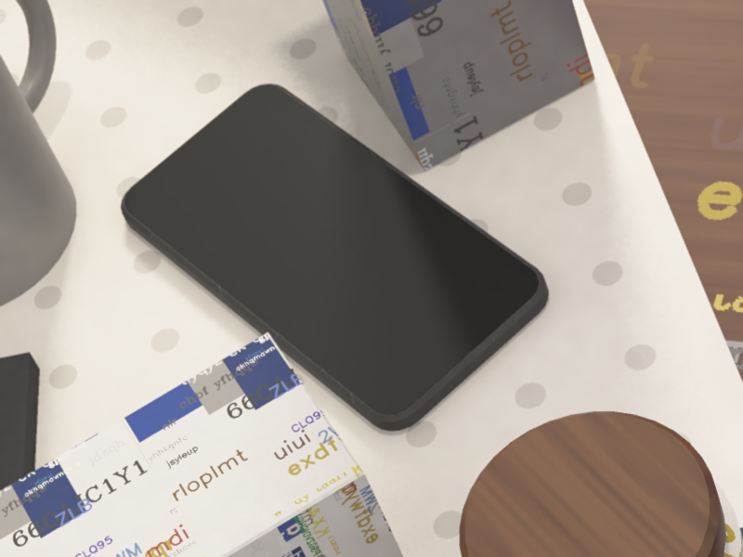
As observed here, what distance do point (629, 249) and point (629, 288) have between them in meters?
0.02

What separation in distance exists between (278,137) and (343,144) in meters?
0.03

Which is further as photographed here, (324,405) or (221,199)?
(221,199)

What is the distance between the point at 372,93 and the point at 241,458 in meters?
0.21

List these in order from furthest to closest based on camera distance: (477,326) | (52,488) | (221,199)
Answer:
(221,199)
(477,326)
(52,488)

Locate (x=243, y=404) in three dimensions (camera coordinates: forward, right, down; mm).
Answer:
(771, -37, 37)

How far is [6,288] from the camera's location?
91.6 cm

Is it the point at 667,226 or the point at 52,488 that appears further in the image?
the point at 667,226

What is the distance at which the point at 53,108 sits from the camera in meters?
0.97

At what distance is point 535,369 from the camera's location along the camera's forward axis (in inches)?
33.22

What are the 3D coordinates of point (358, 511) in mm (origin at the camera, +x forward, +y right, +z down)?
(756, -4, 67)

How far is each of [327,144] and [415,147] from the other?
0.117ft

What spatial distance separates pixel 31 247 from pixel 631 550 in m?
0.33

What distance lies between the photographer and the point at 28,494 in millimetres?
772

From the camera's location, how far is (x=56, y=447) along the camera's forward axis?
0.88 meters

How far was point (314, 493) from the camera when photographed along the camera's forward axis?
2.445 ft

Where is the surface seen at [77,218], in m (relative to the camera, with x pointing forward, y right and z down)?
(0.937, -0.104, -0.021)

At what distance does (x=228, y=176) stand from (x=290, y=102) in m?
0.04

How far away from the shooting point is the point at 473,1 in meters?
0.86

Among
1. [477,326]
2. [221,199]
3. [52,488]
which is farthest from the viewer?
[221,199]

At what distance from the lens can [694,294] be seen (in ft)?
2.77

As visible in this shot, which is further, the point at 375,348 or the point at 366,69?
the point at 366,69

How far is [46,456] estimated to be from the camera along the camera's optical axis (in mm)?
874
